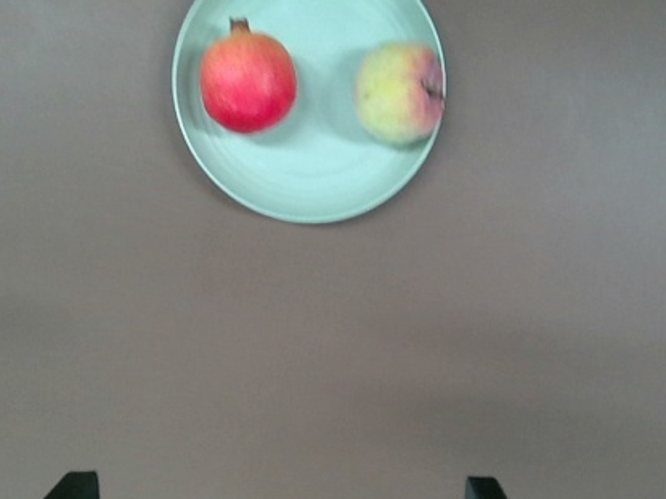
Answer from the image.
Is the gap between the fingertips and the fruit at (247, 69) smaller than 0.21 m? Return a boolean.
False

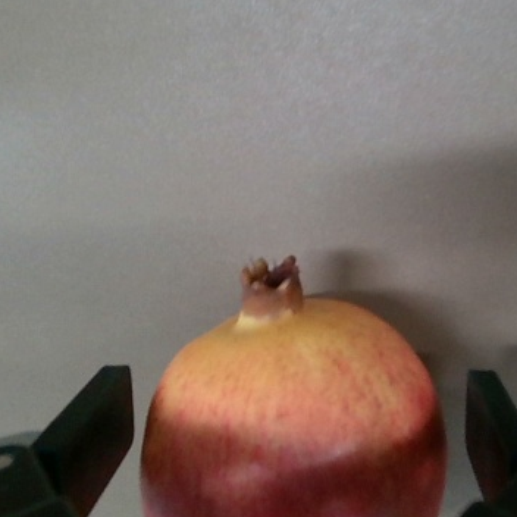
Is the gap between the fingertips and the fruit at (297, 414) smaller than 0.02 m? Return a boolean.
False

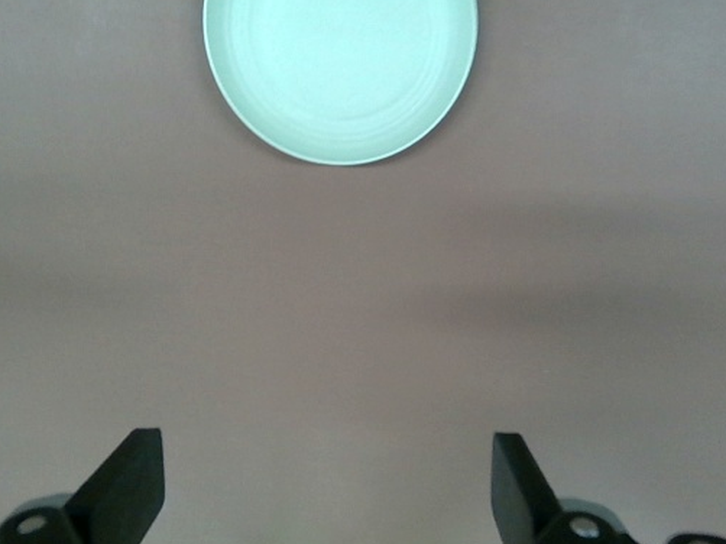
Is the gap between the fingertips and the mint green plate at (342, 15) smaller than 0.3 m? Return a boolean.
False

